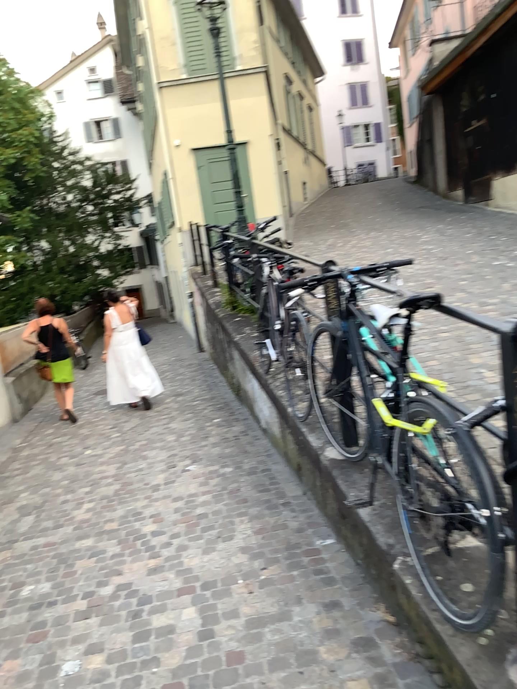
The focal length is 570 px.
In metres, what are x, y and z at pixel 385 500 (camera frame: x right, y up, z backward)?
(0.53, -0.67, -2.42)

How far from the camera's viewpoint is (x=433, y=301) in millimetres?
2193

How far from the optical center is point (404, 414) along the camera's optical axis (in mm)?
2092

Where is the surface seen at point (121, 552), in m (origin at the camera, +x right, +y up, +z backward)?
(-0.82, -1.24, -3.40)

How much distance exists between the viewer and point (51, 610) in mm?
2875

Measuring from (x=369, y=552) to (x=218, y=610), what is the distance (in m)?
0.76

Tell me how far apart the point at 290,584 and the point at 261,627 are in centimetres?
34

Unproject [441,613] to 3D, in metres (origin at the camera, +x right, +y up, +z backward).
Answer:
(0.57, -0.86, -1.80)

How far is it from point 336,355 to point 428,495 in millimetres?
886

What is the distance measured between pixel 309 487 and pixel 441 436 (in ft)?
6.18

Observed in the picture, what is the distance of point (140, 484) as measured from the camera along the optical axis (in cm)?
453

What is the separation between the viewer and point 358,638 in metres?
2.28

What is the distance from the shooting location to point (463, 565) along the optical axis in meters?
2.02

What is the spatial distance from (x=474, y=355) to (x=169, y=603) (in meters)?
2.83

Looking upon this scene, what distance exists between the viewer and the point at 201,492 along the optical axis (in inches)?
163

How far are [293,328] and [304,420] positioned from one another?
0.56 meters

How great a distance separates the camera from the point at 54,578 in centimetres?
320

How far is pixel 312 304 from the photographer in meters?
2.93
